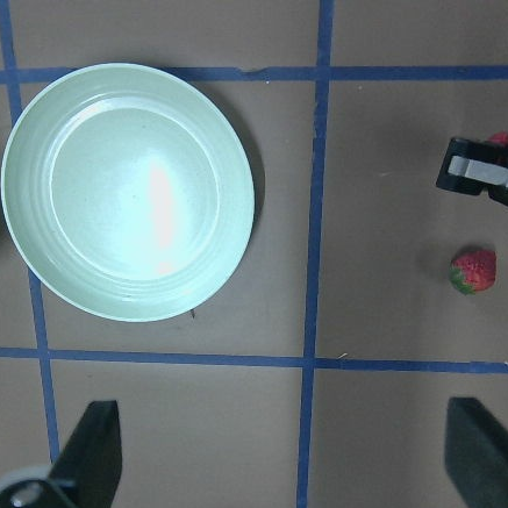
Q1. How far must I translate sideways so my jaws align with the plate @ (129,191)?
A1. Left 10.8 cm.

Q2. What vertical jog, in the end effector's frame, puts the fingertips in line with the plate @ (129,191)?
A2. Up 4.9 cm.

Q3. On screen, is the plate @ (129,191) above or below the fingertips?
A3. Above.

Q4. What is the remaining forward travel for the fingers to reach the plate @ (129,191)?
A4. 28.5 cm.

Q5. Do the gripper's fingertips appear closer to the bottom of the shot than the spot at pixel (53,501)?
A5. No.

